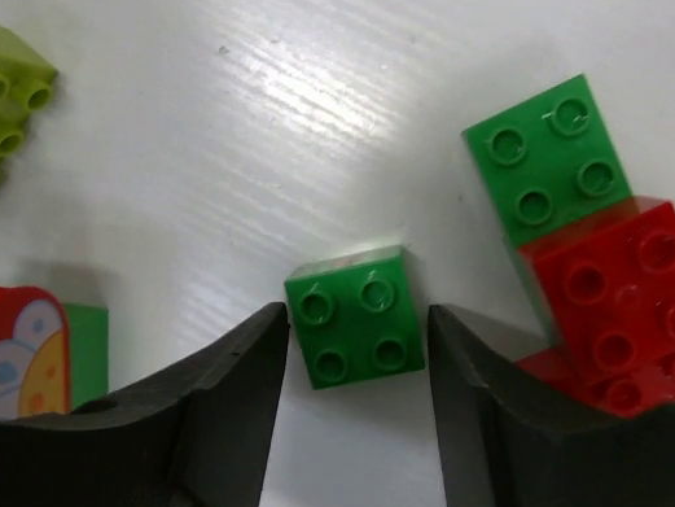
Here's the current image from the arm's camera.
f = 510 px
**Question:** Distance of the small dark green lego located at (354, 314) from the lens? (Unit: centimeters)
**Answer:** 13.0 cm

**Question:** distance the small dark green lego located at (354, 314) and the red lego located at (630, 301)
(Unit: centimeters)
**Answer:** 6.4 cm

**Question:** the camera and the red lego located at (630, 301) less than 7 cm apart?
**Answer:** No

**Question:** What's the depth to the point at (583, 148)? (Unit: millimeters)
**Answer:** 117 mm

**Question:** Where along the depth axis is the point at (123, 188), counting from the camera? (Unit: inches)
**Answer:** 6.1 in

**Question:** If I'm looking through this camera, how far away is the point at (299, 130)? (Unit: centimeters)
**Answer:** 14.5 cm

